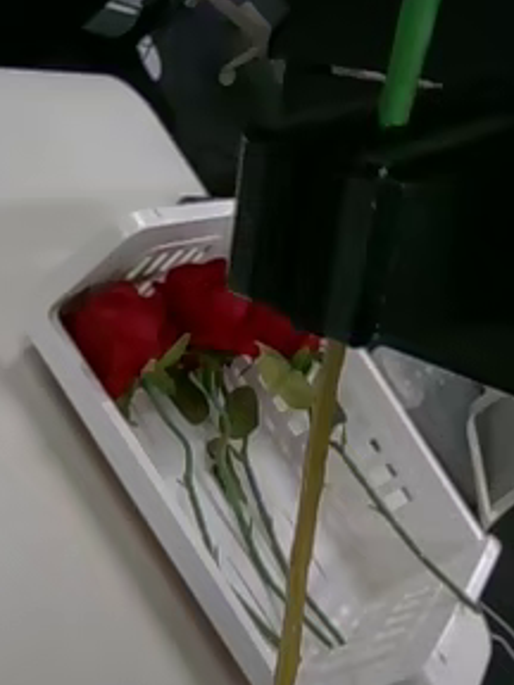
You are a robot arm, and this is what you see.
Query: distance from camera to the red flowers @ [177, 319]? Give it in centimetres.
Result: Approx. 68.1 centimetres
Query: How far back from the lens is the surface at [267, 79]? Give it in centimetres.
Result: Approx. 380.2 centimetres
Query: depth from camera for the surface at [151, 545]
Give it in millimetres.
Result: Approx. 640 millimetres
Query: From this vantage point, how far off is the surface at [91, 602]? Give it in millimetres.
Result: Approx. 565 millimetres
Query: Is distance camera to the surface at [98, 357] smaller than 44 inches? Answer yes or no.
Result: Yes
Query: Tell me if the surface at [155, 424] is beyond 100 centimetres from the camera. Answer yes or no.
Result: No
